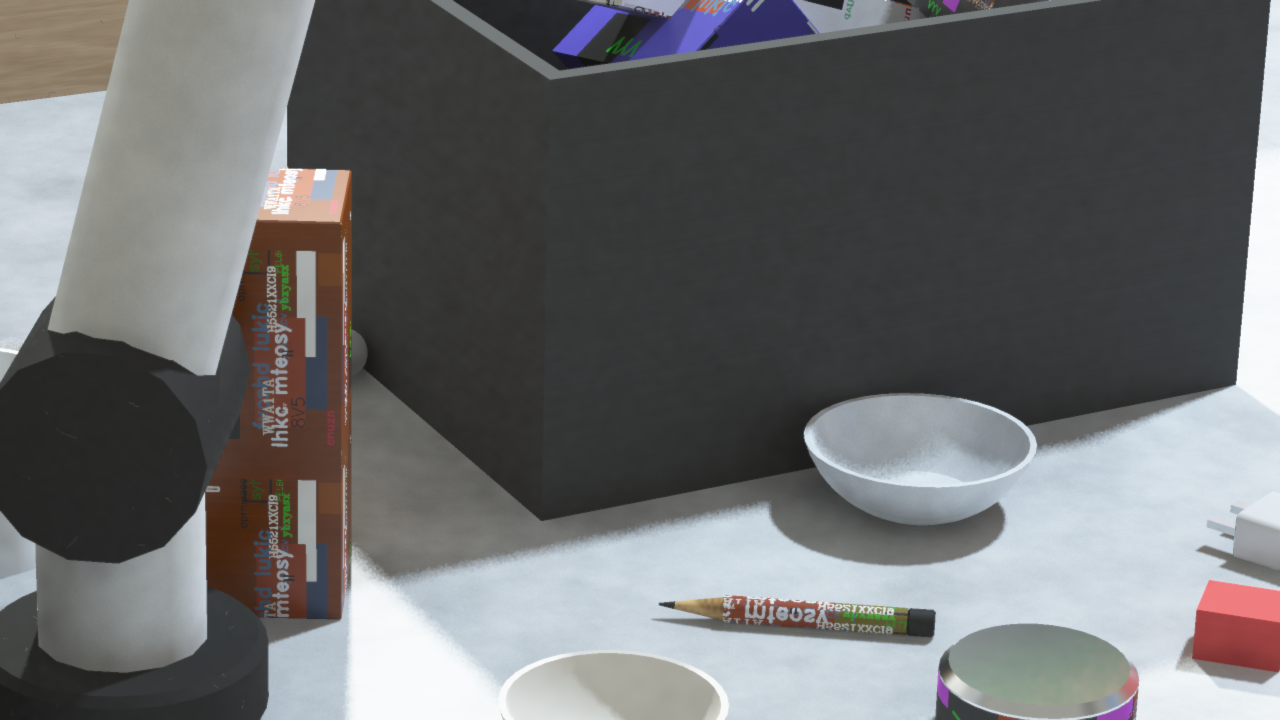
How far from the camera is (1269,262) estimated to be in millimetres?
2307

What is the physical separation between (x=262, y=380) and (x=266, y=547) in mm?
81

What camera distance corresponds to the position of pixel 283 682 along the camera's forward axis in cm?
180.9

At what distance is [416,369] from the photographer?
207.2 cm

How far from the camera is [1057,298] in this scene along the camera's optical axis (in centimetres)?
206.8

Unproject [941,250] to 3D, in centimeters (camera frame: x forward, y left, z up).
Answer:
(202.3, -14.6, 5.3)

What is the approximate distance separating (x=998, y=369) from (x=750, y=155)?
199mm

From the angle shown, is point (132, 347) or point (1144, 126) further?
point (1144, 126)

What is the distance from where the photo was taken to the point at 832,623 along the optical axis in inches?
73.36

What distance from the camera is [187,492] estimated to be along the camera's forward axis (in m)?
1.685

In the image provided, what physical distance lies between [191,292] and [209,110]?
0.080 metres

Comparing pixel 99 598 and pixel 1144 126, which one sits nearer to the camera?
pixel 99 598

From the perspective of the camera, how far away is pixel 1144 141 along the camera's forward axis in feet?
6.754

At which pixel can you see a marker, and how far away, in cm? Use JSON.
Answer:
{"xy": [812, 615], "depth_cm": 186.3}

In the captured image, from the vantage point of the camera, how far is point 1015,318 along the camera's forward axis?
6.759ft

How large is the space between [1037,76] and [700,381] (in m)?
0.222

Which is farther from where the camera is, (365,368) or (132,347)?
(365,368)

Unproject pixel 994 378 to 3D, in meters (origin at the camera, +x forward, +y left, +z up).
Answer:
(2.067, -0.176, -0.009)
